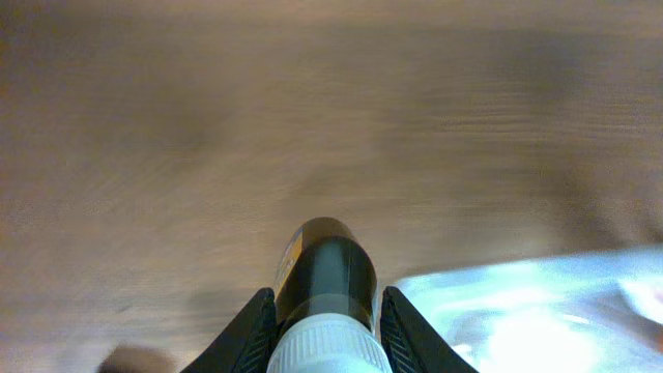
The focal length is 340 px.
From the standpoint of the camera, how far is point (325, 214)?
274 mm

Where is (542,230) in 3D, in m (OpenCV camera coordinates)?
(0.186, 0.038, 0.296)

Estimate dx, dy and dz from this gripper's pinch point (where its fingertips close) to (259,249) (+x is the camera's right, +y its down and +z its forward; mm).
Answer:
(-57, 15, 172)

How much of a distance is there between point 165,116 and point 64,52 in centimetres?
8.7

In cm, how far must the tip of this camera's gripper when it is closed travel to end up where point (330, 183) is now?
18.3

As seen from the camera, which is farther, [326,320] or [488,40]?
[488,40]

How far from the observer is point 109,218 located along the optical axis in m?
0.255

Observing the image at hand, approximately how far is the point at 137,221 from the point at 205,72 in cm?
12.7

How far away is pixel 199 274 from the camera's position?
262 millimetres

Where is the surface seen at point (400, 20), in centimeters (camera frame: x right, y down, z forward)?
(5.8, -14.1, 28.3)

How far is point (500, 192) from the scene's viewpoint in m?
0.292

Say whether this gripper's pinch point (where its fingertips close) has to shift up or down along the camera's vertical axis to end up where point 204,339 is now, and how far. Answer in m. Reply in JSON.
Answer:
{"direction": "down", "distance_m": 0.085}

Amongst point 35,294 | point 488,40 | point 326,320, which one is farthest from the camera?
point 488,40

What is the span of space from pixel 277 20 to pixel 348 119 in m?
0.099

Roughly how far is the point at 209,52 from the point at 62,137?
0.128m

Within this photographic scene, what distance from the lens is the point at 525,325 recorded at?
0.960 ft

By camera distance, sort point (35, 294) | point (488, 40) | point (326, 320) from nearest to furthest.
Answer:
point (326, 320) < point (35, 294) < point (488, 40)

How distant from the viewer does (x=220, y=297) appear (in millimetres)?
263

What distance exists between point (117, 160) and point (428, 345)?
27.0 centimetres

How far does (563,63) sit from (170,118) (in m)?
0.342

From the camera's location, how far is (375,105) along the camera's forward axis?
0.280 metres

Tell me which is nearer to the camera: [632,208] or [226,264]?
[226,264]

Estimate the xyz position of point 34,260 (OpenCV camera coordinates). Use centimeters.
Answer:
(-22.2, 5.5, 24.8)

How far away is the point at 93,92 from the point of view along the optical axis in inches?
10.02

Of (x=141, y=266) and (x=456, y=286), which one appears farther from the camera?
(x=456, y=286)

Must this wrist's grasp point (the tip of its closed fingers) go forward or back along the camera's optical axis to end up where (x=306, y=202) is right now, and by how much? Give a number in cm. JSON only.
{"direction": "forward", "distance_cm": 17.7}

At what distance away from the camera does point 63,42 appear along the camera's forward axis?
0.252 m
